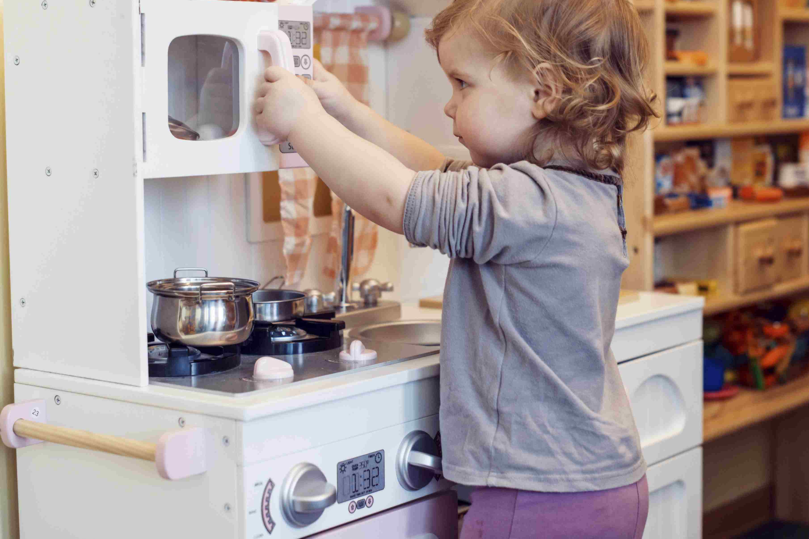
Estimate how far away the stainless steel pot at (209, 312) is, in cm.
114.2
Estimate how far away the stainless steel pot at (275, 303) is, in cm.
133.8
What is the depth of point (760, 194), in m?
2.65
